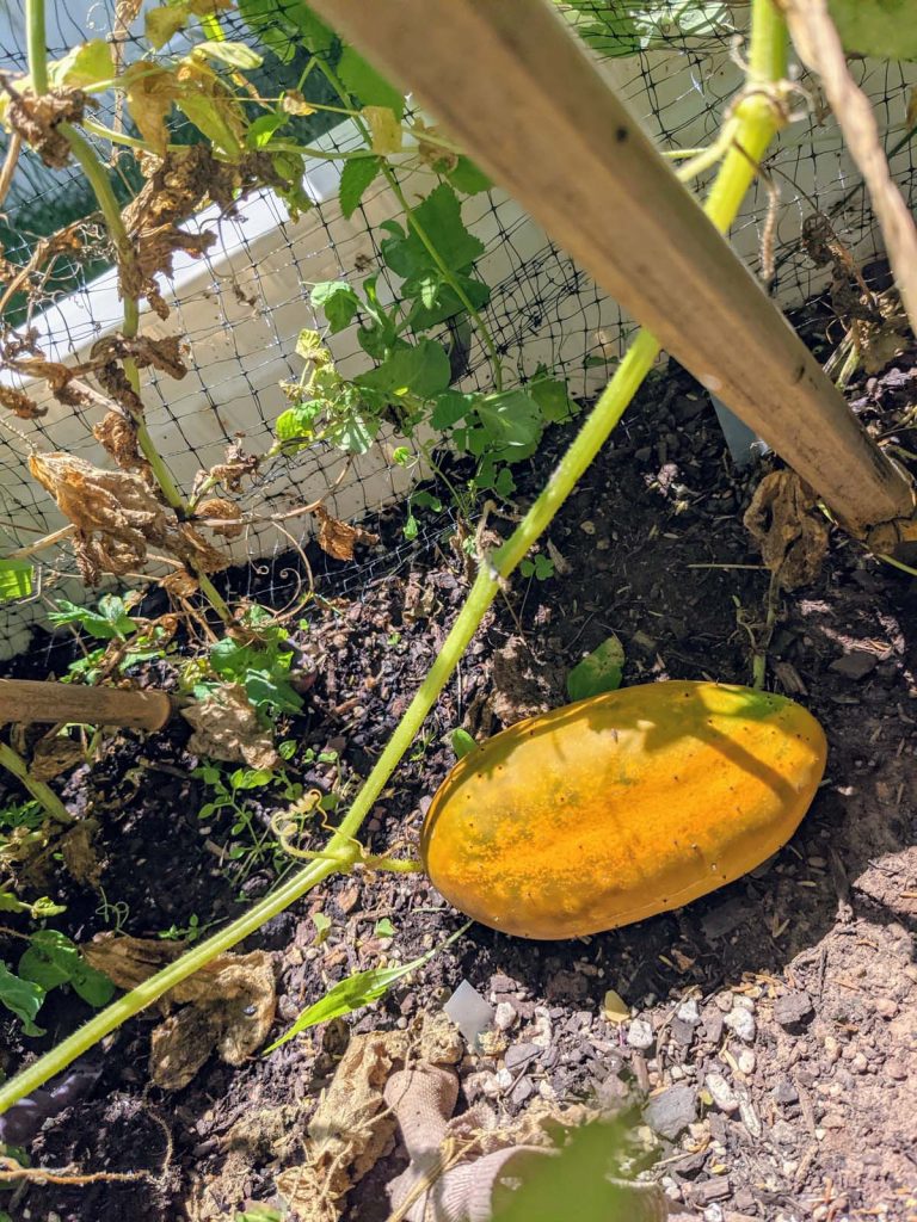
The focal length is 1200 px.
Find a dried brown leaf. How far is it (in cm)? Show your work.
Location: (787, 528)
Opposite edges: (773, 471), (802, 584)
Size in the image = √((802 − 773)² + (584 − 471)²) = 117 px
Real size ≈ 5.9 cm
Depth = focal length × real size ÷ size in the image = 1200 × 5.9 ÷ 117 = 60.5 cm
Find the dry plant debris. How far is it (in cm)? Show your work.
Location: (209, 1007)
Opposite edges: (82, 949), (265, 1036)
Size in the image = √((265 − 82)² + (1036 − 949)²) = 203 px
Real size ≈ 11.3 cm
Depth = focal length × real size ÷ size in the image = 1200 × 11.3 ÷ 203 = 66.8 cm
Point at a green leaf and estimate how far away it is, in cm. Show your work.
Location: (357, 993)
Opposite edges: (264, 1051), (469, 924)
Size in the image = √((469 − 264)² + (1051 − 924)²) = 241 px
Real size ≈ 12.3 cm
Depth = focal length × real size ÷ size in the image = 1200 × 12.3 ÷ 241 = 61.2 cm
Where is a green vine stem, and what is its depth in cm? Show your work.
Location: (420, 230)
Opposite edges: (318, 56), (502, 389)
Size in the image = √((502 − 318)² + (389 − 56)²) = 380 px
Real size ≈ 19.5 cm
Depth = focal length × real size ÷ size in the image = 1200 × 19.5 ÷ 380 = 61.6 cm
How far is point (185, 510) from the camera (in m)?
0.61
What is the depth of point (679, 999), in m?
0.61
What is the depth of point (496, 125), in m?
0.36
